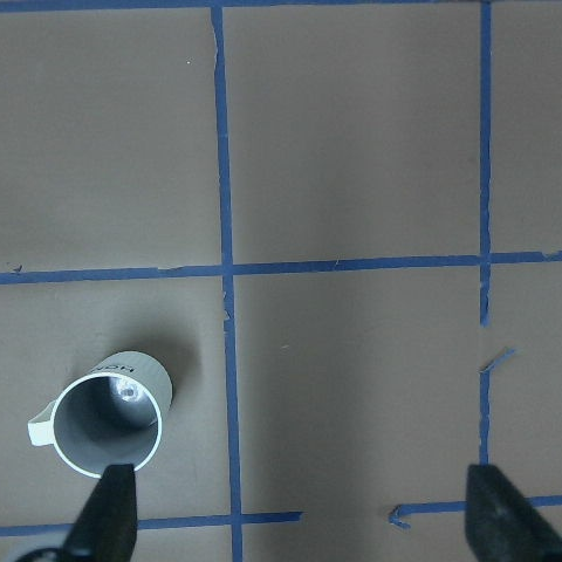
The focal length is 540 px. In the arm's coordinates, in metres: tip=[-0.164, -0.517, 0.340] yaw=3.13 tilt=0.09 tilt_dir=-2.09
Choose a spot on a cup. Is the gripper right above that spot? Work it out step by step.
Cup: pixel (104, 420)
Going straight down, the gripper lands at: (255, 333)
Gap right in the image ≈ -0.140 m
Gap up in the image ≈ -0.077 m
Image right, in the arm's axes = (cos(yaw), sin(yaw)) = (cos(3.13), sin(3.13)) = (-1.000, 0.012)
Image up, in the arm's axes = (-sin(yaw), cos(yaw)) = (-0.012, -1.000)
Move = gap right × image right + gap up × image up = -0.140 × (-1.000, 0.012) + (-0.077) × (-0.012, -1.000) = (0.141, 0.075) m
New position = tip + move = (-0.164, -0.517) + (0.141, 0.075) = (-0.023, -0.442) m
Length of the move = √(0.141² + 0.075²) = 0.160 m
Lined up (within 0.02 m)? 0.160 ≥ 0.02, so no
